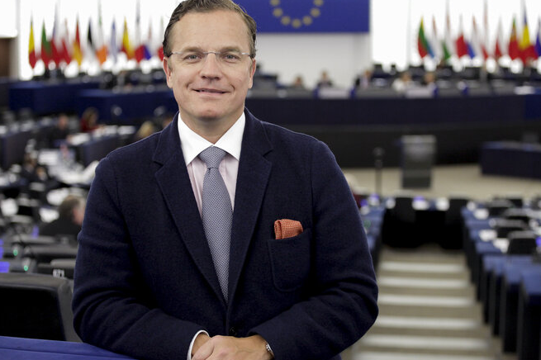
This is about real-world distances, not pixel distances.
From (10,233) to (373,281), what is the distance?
660cm

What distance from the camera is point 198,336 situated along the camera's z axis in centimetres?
201

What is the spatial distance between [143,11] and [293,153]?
2875 cm

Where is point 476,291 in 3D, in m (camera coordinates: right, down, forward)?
(2.33, 1.25, 9.88)

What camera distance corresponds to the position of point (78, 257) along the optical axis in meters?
2.10

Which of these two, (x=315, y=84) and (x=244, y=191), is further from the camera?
(x=315, y=84)

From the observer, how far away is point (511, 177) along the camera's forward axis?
18157 mm

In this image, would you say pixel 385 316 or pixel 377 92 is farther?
pixel 377 92

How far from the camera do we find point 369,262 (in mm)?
2129

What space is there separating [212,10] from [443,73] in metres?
24.7

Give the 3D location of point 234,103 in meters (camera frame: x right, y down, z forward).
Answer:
(-0.08, -0.18, 2.10)

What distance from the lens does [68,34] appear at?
26238mm

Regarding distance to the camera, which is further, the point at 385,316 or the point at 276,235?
the point at 385,316

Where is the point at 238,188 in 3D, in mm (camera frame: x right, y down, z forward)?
(-77, 21, 2093)

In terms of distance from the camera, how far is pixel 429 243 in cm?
1295

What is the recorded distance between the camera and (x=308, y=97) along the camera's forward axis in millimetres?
18059

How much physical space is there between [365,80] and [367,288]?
21157 millimetres

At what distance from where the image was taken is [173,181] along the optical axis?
2093 mm

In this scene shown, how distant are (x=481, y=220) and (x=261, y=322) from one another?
957cm

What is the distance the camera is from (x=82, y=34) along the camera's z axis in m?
31.3

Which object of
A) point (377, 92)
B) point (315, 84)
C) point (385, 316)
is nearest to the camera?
point (385, 316)

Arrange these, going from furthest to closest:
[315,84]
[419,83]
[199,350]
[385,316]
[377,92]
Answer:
[315,84] → [419,83] → [377,92] → [385,316] → [199,350]

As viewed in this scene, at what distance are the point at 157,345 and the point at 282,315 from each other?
29 centimetres
